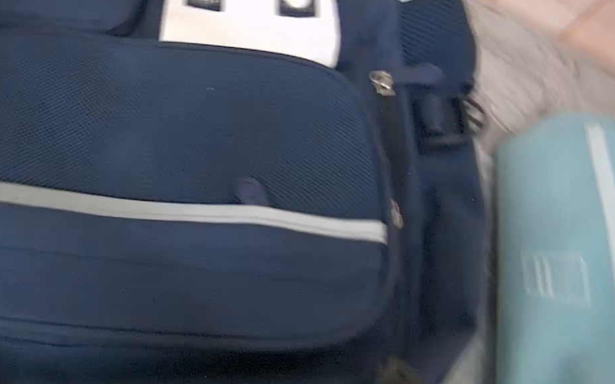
Question: How far back from the lens is pixel column 85, row 294? Give it in cm. Digits only.
Answer: 17.4

Question: Could you estimate how far pixel column 319, row 54 is from the camera? Give it in cm. Digits only.
Answer: 27.9

Question: depth from camera for pixel column 552, row 187
Give it in cm. Digits only.
Answer: 33.3

Question: Distance from camera to pixel column 234, row 57: does it exceed 10cm?
Answer: Yep

Question: depth from camera for pixel column 599, row 7
Give it in cm. Digits only.
Answer: 46.9

